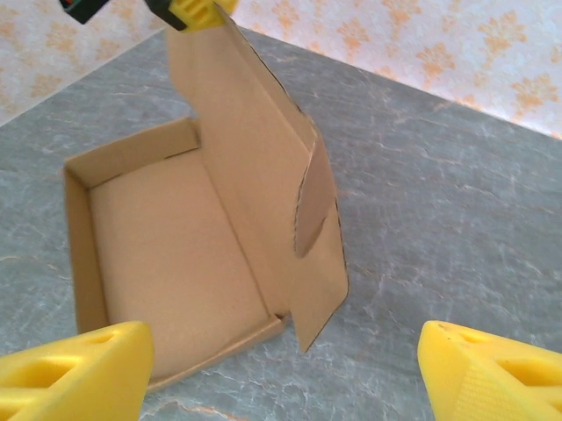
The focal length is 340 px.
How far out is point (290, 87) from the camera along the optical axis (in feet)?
1.832

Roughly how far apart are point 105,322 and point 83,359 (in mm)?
317

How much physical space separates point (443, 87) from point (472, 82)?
0.044m

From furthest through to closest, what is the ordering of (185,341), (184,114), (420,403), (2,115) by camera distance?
(2,115), (184,114), (185,341), (420,403)

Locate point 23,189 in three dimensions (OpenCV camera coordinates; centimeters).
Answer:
(-35.1, -2.5, 45.6)

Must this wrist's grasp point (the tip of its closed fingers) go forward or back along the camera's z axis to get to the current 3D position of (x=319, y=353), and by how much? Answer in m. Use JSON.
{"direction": "forward", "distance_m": 0.229}

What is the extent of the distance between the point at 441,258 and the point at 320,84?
33.6 cm

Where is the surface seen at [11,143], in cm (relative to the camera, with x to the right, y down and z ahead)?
(-40.9, -9.6, 51.0)

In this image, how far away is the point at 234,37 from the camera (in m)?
0.222

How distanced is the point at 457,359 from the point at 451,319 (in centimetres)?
30.0

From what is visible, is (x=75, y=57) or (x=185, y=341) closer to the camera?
(x=185, y=341)

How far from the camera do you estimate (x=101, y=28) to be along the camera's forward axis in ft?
2.182

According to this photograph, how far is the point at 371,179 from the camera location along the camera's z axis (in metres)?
0.441

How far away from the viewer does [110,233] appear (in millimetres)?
409

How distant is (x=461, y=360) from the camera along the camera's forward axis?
0.073 metres

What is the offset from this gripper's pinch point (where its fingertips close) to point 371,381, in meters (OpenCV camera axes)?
(0.077, 0.122, 0.214)

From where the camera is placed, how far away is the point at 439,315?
339 millimetres

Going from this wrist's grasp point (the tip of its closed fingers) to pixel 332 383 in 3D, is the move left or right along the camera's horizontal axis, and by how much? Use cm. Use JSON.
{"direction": "right", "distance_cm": 4.3}

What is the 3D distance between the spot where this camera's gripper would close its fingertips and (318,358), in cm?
25.3

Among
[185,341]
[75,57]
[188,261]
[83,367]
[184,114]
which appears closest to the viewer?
[83,367]

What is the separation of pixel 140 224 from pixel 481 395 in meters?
0.407

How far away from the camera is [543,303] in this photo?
0.341m

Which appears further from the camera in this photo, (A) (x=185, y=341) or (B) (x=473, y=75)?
(B) (x=473, y=75)

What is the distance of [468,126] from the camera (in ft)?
1.607

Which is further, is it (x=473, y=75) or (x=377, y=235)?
(x=473, y=75)

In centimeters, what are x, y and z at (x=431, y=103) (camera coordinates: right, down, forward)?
(22.5, -16.0, 52.2)

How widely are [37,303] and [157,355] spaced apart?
0.496 feet
